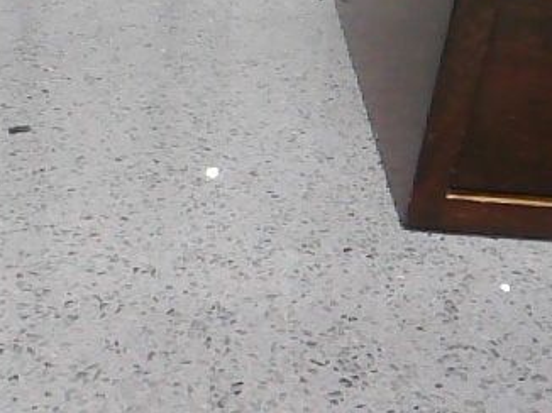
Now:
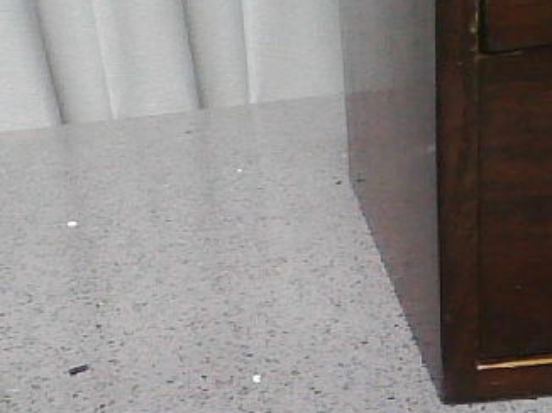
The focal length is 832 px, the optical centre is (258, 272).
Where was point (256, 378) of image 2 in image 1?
[212, 172]
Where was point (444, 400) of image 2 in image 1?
[405, 225]
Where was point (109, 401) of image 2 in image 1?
[49, 167]
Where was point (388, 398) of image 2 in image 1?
[347, 214]
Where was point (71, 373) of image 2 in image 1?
[11, 131]
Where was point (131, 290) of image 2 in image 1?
[85, 62]
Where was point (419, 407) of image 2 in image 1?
[378, 227]
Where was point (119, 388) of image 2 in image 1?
[62, 156]
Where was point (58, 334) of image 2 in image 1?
out of view
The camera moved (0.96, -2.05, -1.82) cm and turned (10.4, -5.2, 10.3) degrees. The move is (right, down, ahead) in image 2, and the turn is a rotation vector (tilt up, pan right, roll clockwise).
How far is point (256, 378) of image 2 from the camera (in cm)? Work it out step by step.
In image 1: (212, 172)
Lens distortion: small
Without the rotation = (212, 172) rotated by (-10.4, 5.2, -10.3) degrees = (284, 326)
Parallax in y = 326 - 378 = -52 px
Pixels from centre = 326 - 272 = 54 px
Depth = (focal length · move down - pixels from centre · move ahead) / parallax = (832 · (-2.05) - 54 · (-1.82)) / (-52) = (-1705.6 - (-98.28)) / (-52) = -1607.32 / (-52) = 30.9 cm
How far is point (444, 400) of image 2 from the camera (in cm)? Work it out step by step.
In image 1: (405, 225)
Lens distortion: small
Without the rotation = (405, 225) rotated by (-10.4, 5.2, -10.3) degrees = (487, 343)
Parallax in y = 343 - 400 = -57 px
Pixels from centre = 343 - 272 = 71 px
Depth = (focal length · move down - pixels from centre · move ahead) / parallax = (832 · (-2.05) - 71 · (-1.82)) / (-57) = (-1705.6 - (-129.22)) / (-57) = -1576.38 / (-57) = 27.7 cm
